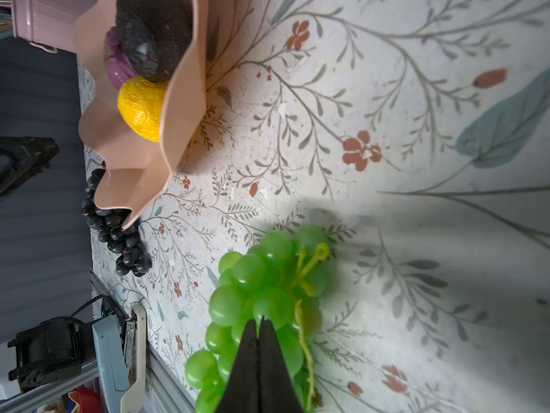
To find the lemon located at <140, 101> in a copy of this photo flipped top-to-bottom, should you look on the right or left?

left

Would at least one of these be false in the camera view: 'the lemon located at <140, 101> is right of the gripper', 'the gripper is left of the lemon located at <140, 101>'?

yes

